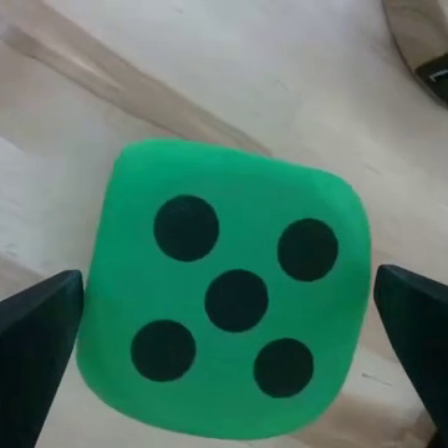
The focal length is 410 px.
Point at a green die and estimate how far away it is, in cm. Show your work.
Location: (232, 269)
Edge pixels: (91, 267), (361, 321)
Size in the image = sqrt((361 - 91)^2 + (321 - 267)^2) = 275 px
Real size: about 7.6 cm
Distance from the camera = focal length * real size / size in the image = 410 * 7.6 / 275 = 11.3 cm
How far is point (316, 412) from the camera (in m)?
0.114
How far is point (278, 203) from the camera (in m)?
0.107
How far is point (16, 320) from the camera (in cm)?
7.5
